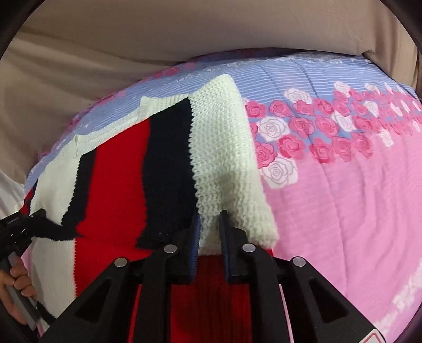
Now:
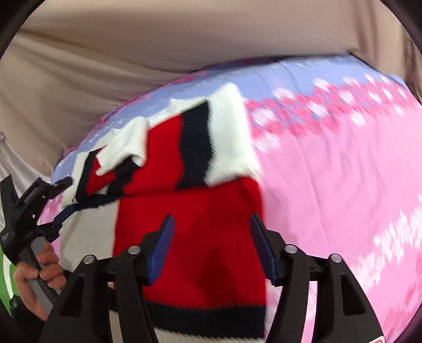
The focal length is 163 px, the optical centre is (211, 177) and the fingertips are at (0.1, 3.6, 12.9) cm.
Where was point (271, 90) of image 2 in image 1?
[280, 89]
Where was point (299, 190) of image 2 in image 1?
[326, 252]
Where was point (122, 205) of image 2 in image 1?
[78, 246]
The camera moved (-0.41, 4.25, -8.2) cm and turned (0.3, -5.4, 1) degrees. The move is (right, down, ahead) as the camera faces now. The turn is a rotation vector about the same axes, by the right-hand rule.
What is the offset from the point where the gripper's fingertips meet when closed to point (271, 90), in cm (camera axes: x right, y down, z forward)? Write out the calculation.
Same point in image 1: (280, 89)
Lens distortion: large, but it mostly cancels out here
Without the rotation = (280, 89) rotated by (-0.3, 5.4, -1) degrees = (297, 85)
Parallax in x = 297 - 271 = 26 px
Pixels from centre = 297 - 211 = 86 px
Depth = (focal length × move right - pixels from centre × move ahead) / parallax = (163 × (-0.41) - 86 × (-8.2)) / 26 = (-66.83 - (-705.2)) / 26 = 638.37 / 26 = 24.6 cm
Right of the camera ≈ 10.7 cm
Down from the camera ≈ -15.6 cm
Offset = (right, down, depth) - fingertips = (10.7, -15.6, 24.6) - (0.1, 3.6, 12.9) = (10.6, -19.2, 11.7) cm
Between the fingers? no
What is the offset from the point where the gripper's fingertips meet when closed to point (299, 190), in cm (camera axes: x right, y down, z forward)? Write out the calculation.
Same point in image 1: (326, 252)
Lens distortion: too large to triangulate
Depth ≈ 16.2 cm
Right of the camera ≈ 9.9 cm
Down from the camera ≈ 1.4 cm
Offset = (right, down, depth) - fingertips = (9.9, 1.4, 16.2) - (0.1, 3.6, 12.9) = (9.8, -2.2, 3.3) cm
Between the fingers? no
